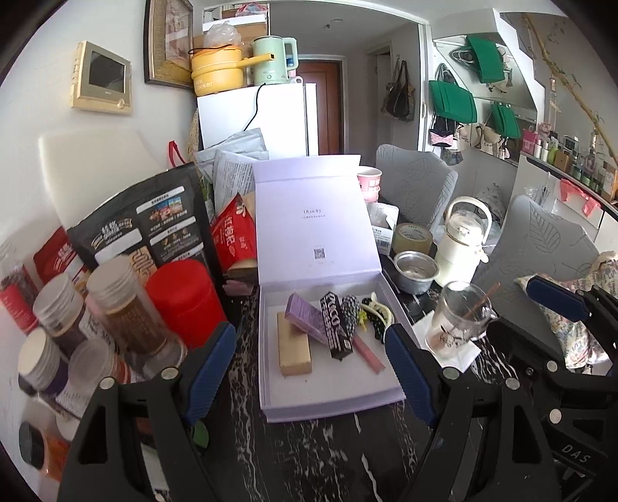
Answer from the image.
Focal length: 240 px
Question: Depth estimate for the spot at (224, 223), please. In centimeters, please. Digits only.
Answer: 46.5

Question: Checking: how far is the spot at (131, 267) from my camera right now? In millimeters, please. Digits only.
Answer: 185

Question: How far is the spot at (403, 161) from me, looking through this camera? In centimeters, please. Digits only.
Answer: 79.3

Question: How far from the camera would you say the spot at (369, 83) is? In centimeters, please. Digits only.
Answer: 239.3

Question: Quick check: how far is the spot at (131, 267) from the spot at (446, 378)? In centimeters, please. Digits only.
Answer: 25.4

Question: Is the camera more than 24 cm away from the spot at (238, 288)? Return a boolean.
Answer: True

